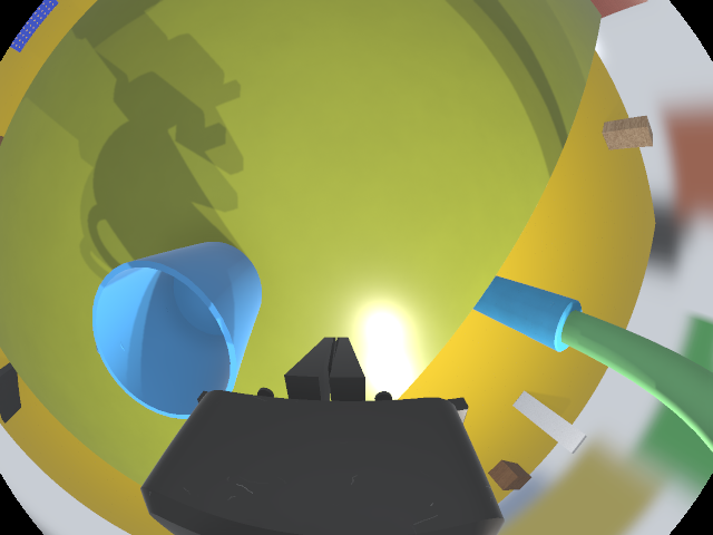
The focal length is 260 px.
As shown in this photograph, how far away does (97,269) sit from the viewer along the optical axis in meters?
0.159

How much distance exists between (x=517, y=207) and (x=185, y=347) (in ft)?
1.195

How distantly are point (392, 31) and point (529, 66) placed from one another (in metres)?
0.233

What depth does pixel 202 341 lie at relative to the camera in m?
0.180

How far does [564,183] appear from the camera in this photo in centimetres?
138.4

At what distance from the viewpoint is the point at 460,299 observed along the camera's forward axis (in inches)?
10.13

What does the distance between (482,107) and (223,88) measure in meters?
0.270

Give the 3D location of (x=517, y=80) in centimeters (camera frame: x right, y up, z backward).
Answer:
(22.0, 25.5, -23.4)

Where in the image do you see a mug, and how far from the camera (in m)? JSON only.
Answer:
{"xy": [175, 326], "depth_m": 0.168}

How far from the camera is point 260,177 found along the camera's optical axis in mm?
191

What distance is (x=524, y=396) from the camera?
62.74 inches

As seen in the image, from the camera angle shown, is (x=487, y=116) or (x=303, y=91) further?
(x=487, y=116)

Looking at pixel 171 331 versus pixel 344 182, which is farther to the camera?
pixel 344 182

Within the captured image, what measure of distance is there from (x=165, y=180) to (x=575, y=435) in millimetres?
2247

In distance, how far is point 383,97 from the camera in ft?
0.663

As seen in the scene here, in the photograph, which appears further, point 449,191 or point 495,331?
point 495,331

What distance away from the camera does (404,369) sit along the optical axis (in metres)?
0.255

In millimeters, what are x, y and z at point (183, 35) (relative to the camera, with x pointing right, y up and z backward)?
(-176, 236, -138)
